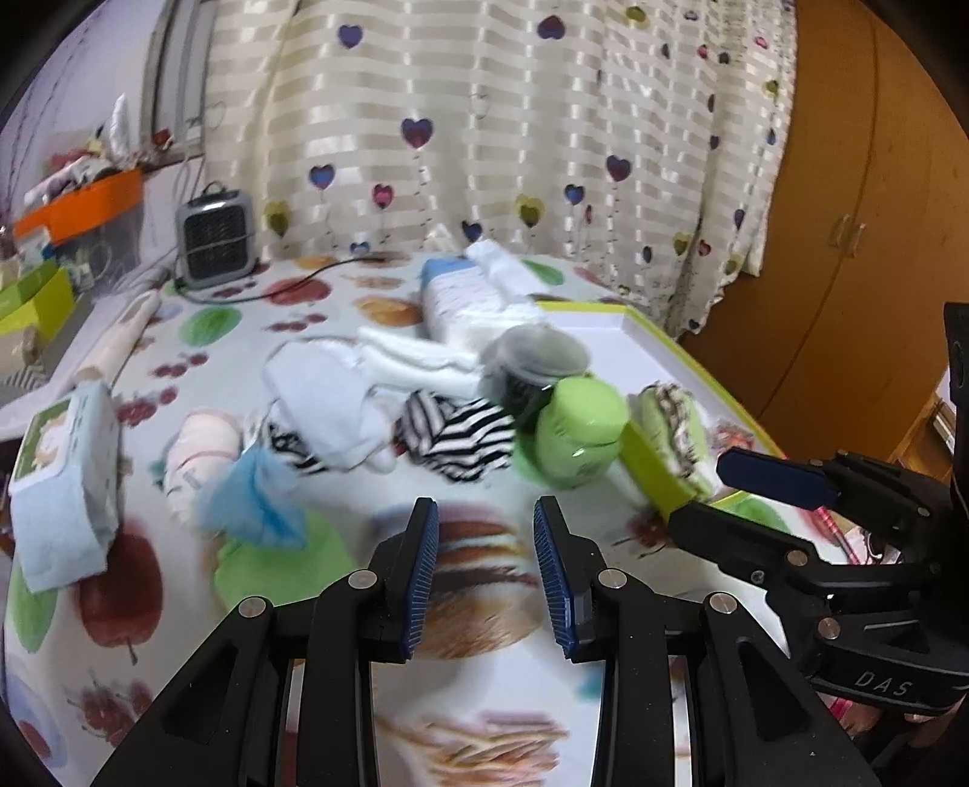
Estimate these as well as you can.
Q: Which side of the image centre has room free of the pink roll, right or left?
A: right
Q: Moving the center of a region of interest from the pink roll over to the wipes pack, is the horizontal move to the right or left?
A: right
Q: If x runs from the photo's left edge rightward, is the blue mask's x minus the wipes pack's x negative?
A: yes
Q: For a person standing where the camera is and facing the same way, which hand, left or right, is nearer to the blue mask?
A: left
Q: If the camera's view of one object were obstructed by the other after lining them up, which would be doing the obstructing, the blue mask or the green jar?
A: the blue mask
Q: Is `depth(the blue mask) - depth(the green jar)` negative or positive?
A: negative
